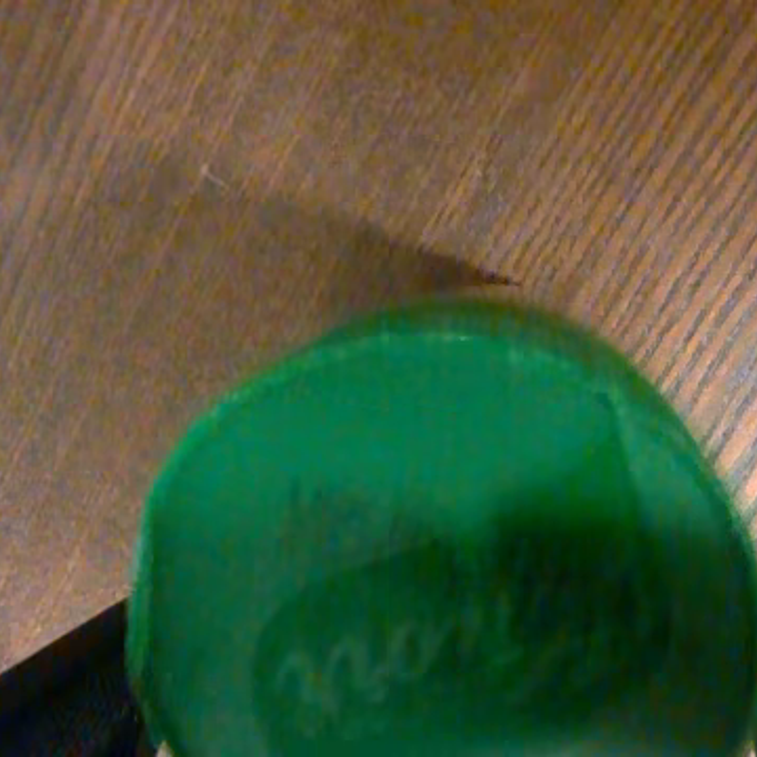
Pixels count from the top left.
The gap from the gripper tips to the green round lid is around 0.03 meters.
